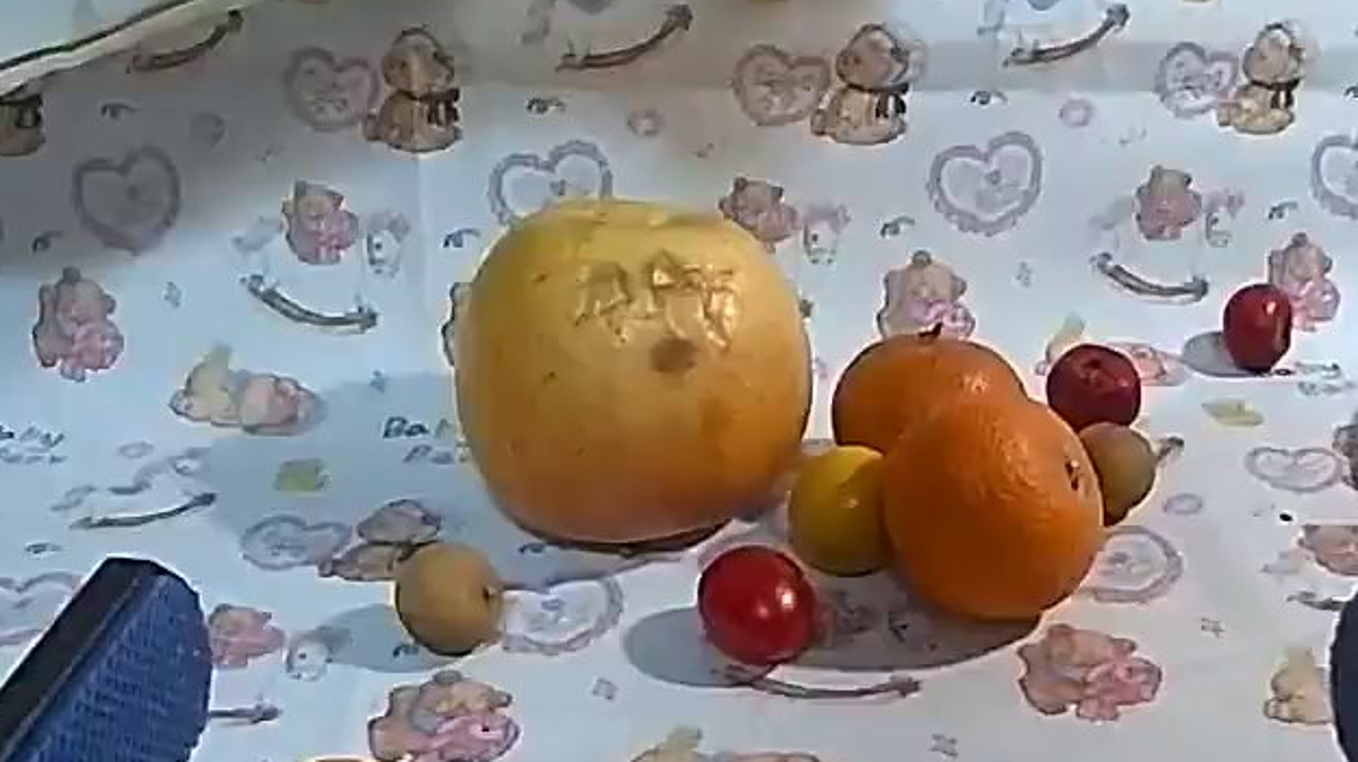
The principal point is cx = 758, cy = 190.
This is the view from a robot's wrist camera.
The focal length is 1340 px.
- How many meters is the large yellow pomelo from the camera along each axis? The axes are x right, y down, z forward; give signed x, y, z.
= (-0.029, 0.035, 0.285)
